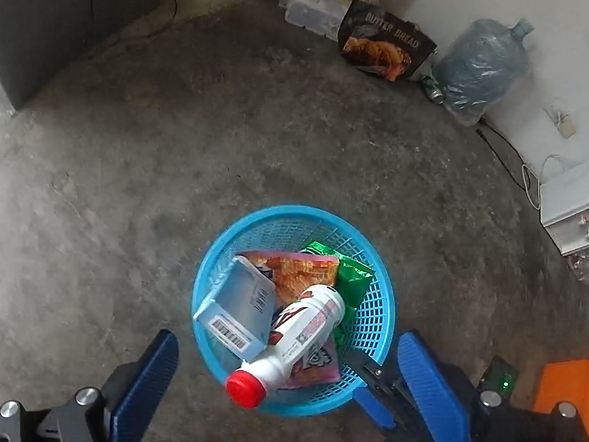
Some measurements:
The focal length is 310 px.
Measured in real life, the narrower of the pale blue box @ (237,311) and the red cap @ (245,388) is the red cap.
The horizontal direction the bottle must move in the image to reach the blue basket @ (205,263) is left.
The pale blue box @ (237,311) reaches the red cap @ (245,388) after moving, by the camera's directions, 1.1 centimetres right, 7.0 centimetres down and 3.8 centimetres back.
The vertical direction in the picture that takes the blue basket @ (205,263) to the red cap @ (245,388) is down.
